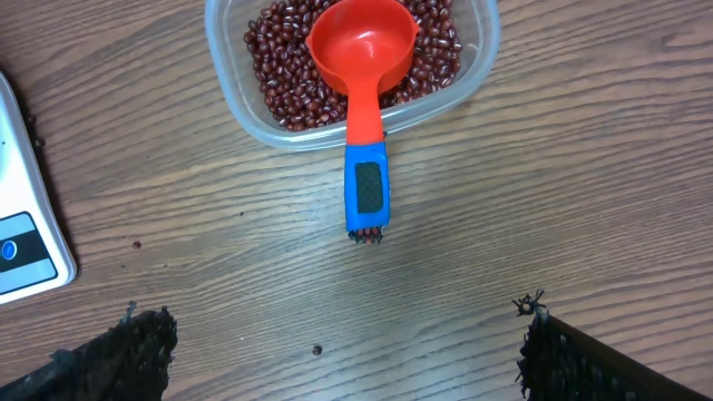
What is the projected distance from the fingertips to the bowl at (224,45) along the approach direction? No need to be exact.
15 cm
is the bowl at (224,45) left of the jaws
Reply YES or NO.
YES
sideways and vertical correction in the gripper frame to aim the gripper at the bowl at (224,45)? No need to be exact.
left 8 cm, then up 7 cm
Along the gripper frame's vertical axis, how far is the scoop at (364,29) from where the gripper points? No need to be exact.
up 7 cm
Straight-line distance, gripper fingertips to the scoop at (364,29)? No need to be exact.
21 cm
